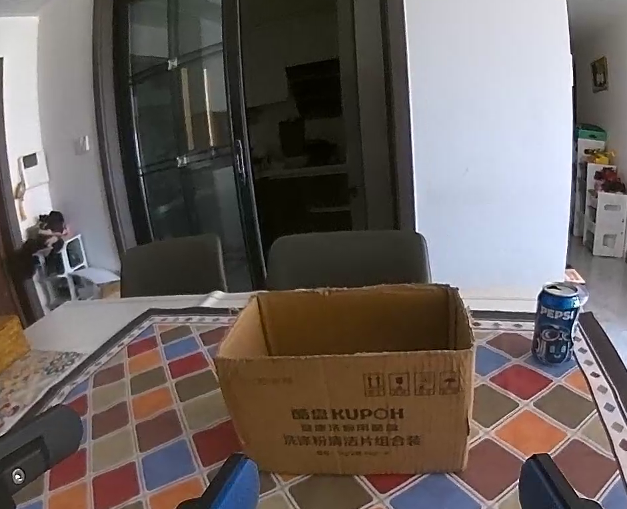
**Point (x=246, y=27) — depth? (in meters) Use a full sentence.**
In this image, the depth of point (x=246, y=27) is roughly 1.82 m.

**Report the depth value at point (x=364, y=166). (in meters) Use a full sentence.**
From the viewpoint of this photo, point (x=364, y=166) is 1.78 m away.

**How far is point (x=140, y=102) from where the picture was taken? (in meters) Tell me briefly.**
Looking through the camera, point (x=140, y=102) is about 1.92 m away.

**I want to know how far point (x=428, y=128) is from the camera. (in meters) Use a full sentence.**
Relative to the camera, point (x=428, y=128) sits at a depth of 1.42 m.

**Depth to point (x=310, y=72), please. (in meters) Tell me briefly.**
Point (x=310, y=72) sits 1.90 m from the camera.

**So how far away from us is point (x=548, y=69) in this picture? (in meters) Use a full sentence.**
In this image, the depth of point (x=548, y=69) is roughly 1.21 m.

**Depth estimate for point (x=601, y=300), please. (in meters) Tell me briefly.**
The picture puts point (x=601, y=300) at a depth of 2.20 m.

